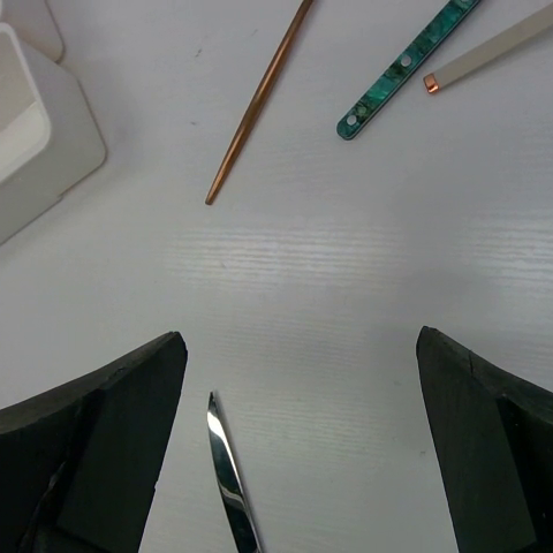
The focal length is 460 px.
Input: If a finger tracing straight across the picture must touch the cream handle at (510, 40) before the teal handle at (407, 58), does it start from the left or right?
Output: right
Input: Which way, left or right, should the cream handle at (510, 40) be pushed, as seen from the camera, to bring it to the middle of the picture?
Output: left
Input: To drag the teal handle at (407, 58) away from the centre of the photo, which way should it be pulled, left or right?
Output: right
